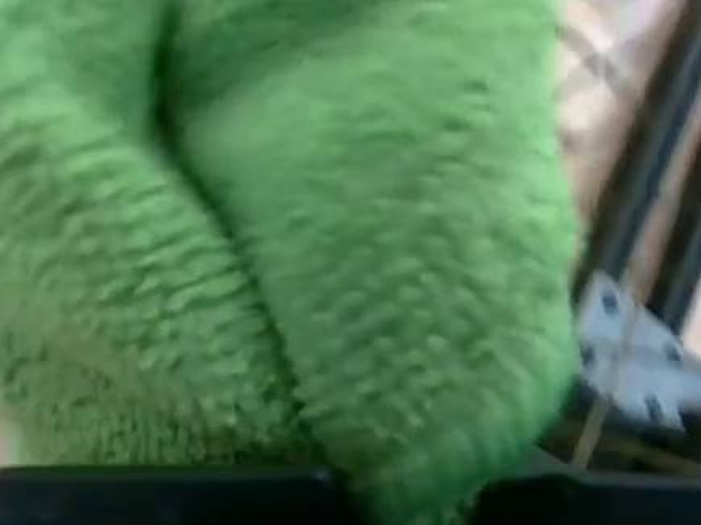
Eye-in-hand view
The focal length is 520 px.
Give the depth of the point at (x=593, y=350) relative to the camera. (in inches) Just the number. 10.3
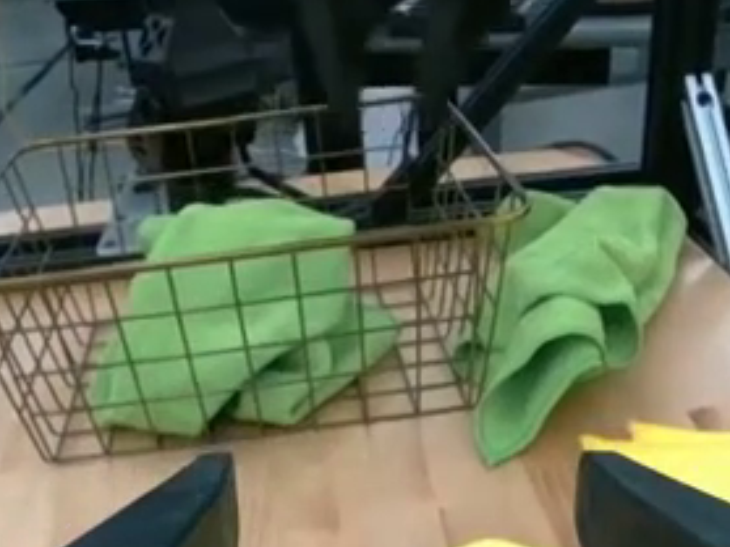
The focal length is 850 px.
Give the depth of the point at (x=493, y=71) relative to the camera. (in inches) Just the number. 25.6
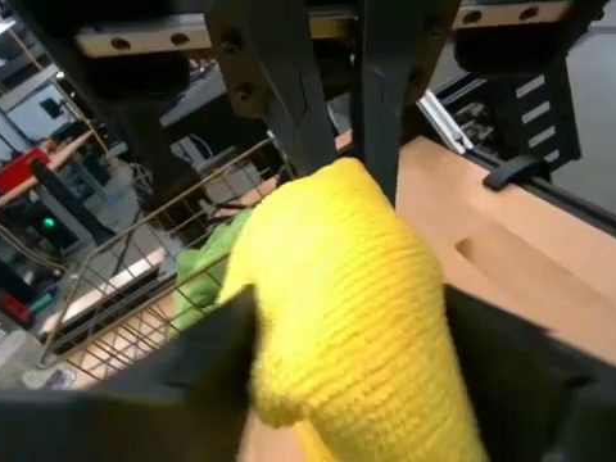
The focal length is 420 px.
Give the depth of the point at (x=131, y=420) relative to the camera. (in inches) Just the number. 1.8
